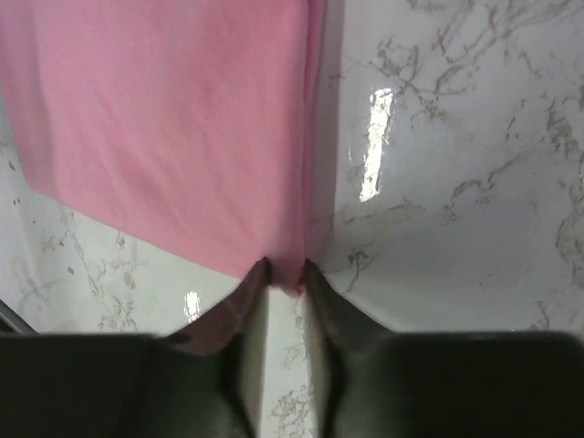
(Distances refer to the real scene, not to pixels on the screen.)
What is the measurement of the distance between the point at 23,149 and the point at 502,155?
277 millimetres

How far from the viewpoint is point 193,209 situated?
0.166 m

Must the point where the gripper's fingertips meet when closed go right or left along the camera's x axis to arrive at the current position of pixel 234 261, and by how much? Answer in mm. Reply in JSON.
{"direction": "left", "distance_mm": 24}

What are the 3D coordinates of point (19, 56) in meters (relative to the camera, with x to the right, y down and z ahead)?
(-0.159, -0.096, 0.208)

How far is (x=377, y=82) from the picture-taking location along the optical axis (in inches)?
4.53

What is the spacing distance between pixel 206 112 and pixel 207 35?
0.093 feet

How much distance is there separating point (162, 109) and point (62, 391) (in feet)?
0.476

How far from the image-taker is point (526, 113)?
0.096 metres

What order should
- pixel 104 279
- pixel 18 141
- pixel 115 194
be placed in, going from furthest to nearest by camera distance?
pixel 104 279, pixel 18 141, pixel 115 194

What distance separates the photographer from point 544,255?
104 millimetres

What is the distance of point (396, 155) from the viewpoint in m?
0.119

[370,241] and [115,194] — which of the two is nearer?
[370,241]

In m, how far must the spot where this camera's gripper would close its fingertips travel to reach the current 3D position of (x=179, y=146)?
0.072

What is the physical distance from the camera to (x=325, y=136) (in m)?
0.132

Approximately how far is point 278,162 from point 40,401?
0.110m

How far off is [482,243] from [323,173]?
0.059 meters

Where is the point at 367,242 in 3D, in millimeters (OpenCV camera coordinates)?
(29, 8, 135)

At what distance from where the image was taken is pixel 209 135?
0.147 metres

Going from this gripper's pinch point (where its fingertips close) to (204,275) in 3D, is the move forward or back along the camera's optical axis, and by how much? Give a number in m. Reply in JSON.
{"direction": "forward", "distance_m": 0.050}

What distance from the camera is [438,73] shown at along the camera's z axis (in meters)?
0.105

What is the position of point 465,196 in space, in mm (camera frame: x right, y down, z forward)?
(55, -7, 111)

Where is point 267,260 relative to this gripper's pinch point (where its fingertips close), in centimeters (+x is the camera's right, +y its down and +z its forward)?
(-0.8, -0.4, 0.2)

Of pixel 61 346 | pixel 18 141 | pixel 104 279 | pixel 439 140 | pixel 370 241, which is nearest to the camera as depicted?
pixel 61 346

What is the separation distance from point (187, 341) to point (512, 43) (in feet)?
0.355

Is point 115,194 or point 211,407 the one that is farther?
point 115,194

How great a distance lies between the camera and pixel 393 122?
11.6cm

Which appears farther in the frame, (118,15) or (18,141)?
(18,141)
